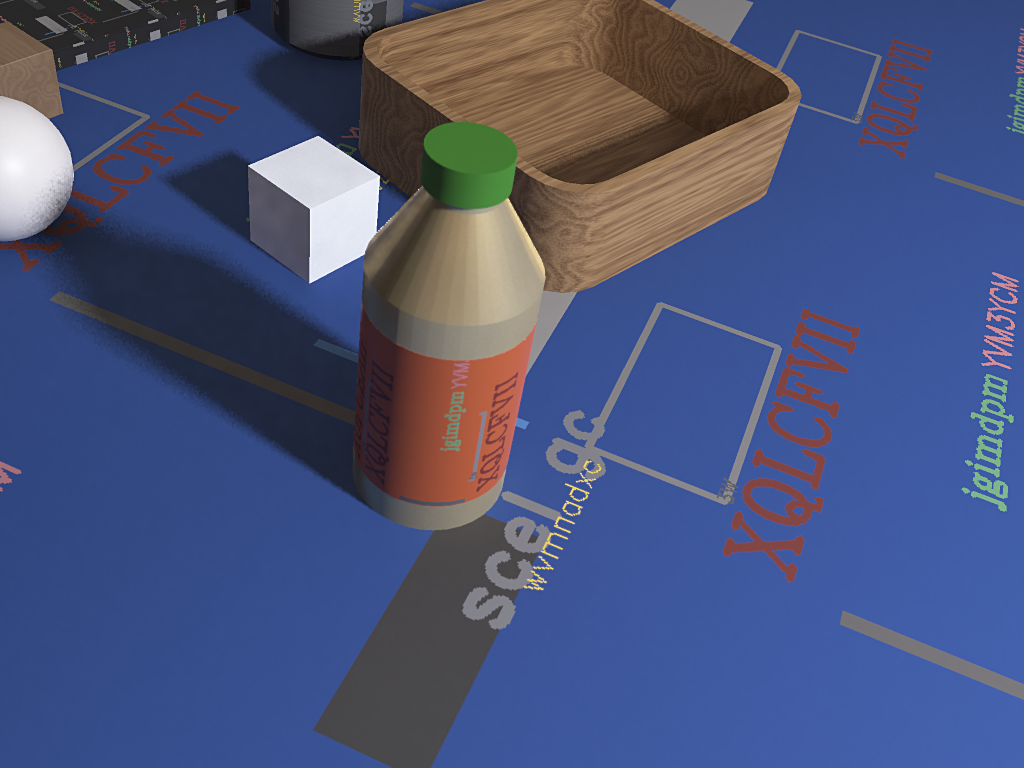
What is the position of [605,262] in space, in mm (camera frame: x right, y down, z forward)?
(48, -62, 543)

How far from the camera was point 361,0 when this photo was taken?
649mm

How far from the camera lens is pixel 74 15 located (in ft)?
2.126

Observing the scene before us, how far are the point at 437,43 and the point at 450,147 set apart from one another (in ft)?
0.997

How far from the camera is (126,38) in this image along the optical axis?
0.649m

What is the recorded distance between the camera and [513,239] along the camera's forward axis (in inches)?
13.88

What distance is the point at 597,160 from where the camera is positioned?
63.1cm

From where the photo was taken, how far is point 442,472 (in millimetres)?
400

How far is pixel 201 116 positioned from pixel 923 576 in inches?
17.78

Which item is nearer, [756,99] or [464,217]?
[464,217]

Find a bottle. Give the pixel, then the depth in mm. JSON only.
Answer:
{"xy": [445, 336], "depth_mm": 352}

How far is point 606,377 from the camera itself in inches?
19.77

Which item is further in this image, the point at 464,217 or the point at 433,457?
the point at 433,457

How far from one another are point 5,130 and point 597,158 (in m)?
0.319

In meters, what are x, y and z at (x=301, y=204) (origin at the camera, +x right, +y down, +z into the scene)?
(-0.097, -0.083, 0.493)

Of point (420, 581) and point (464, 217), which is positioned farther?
point (420, 581)

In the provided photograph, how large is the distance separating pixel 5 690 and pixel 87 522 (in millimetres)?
71

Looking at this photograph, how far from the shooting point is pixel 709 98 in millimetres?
655
